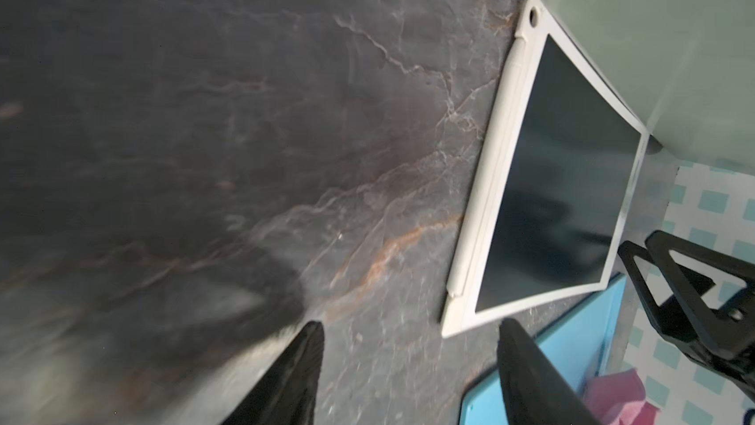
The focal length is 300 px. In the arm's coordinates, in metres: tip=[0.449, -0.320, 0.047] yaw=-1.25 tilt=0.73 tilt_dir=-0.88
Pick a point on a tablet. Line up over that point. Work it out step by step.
Tablet: pixel (566, 139)
Going straight down, the gripper lands at: (363, 298)
Gap right in the image ≈ 0.144 m
Gap up in the image ≈ 0.048 m
Image right, in the arm's axes = (cos(yaw), sin(yaw)) = (cos(-1.25), sin(-1.25)) = (0.315, -0.949)
Image up, in the arm's axes = (-sin(yaw), cos(yaw)) = (0.949, 0.315)
Move = gap right · image right + gap up · image up = 0.144 · (0.315, -0.949) + 0.048 · (0.949, 0.315) = (0.091, -0.122) m
Target = tip + move = (0.449, -0.320) + (0.091, -0.122) = (0.540, -0.442) m
Distance to move = √(0.091² + (-0.122)²) = 0.152 m
Lined up before moving (within 0.02 m)? 0.152 ≥ 0.02, so no
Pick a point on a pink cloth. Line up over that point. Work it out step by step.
Pink cloth: pixel (613, 399)
Going straight down, the gripper lands at: (363, 298)
Gap right in the image ≈ 0.281 m
Gap up in the image ≈ -0.222 m
Image right, in the arm's axes = (cos(yaw), sin(yaw)) = (cos(-1.25), sin(-1.25)) = (0.315, -0.949)
Image up, in the arm's axes = (-sin(yaw), cos(yaw)) = (0.949, 0.315)
Move = gap right · image right + gap up · image up = 0.281 · (0.315, -0.949) + (-0.222) · (0.949, 0.315) = (-0.122, -0.337) m
Target = tip + move = (0.449, -0.320) + (-0.122, -0.337) = (0.327, -0.657) m
Distance to move = √((-0.122)² + (-0.337)²) = 0.358 m
Lined up before moving (within 0.02 m)? 0.358 ≥ 0.02, so no
